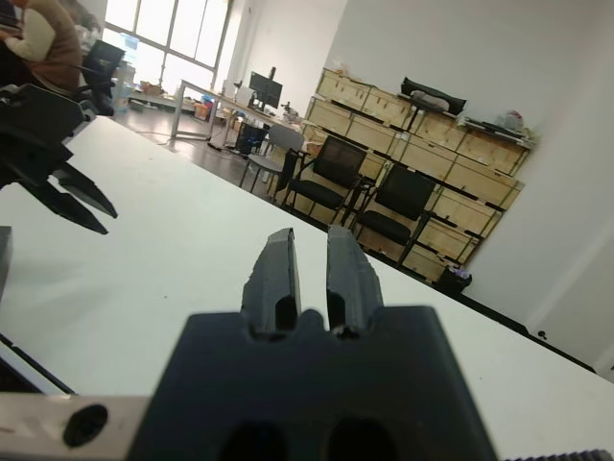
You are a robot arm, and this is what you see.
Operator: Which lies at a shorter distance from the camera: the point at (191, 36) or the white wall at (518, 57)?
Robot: The white wall at (518, 57)
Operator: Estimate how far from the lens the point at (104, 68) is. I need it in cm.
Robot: About 218.2 cm
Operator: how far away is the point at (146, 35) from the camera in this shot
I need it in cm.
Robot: About 359.9 cm
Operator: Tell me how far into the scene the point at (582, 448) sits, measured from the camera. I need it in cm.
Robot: About 34.8 cm
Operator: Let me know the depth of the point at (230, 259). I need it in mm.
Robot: About 412 mm
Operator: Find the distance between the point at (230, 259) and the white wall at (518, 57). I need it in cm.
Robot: About 354.0 cm
